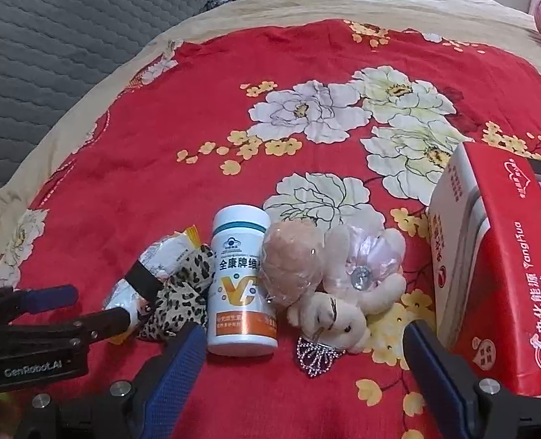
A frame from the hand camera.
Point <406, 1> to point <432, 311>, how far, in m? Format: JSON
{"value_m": 1.155}
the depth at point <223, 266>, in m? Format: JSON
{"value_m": 0.208}
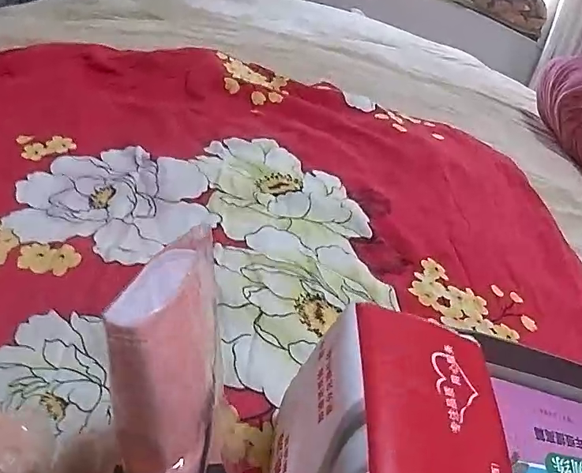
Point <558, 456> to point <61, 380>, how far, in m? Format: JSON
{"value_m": 0.301}
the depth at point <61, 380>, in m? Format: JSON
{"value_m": 0.206}
